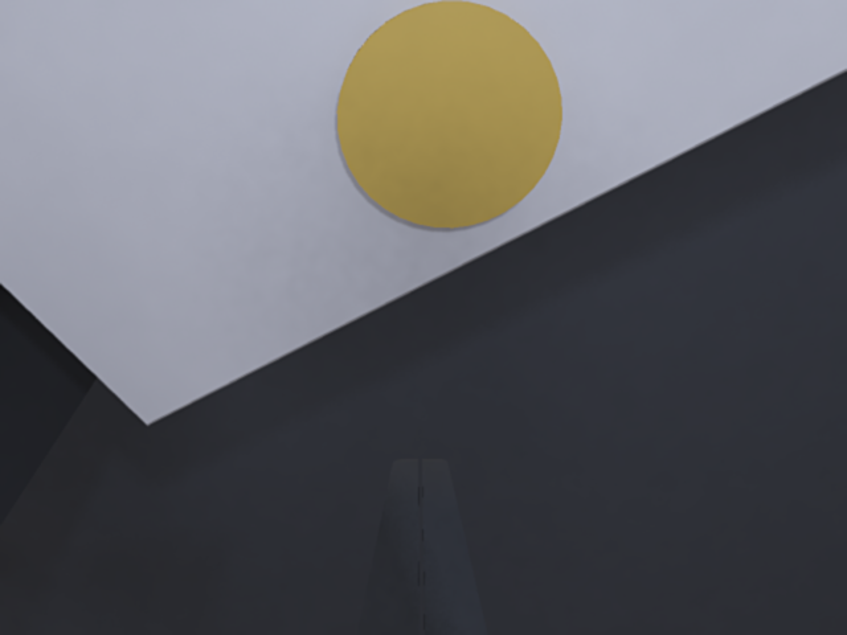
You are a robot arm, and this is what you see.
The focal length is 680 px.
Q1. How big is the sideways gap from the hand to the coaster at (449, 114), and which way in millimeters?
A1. right: 13

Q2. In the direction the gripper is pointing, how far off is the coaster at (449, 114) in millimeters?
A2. 179

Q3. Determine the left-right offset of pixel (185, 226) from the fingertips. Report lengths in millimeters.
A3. left: 99

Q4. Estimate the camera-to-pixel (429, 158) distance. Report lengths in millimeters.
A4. 275

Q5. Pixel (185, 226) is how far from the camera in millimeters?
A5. 294

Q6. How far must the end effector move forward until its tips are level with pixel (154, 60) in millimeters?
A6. 182

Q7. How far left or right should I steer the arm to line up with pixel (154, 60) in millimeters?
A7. left: 99

